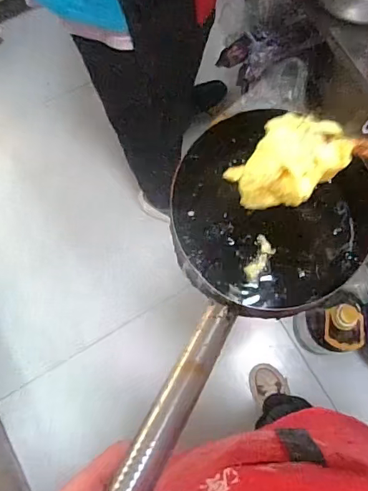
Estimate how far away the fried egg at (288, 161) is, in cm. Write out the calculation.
Edges: (241, 205), (337, 123)
Real span ≈ 10.2 cm
Span in pixels = √((337 − 241)² + (205 − 123)²) = 126 px
Focal length ≈ 460 px
Distance from the camera = focal length × real span / span in pixels = 460 × 10.2 / 126 = 37.2 cm
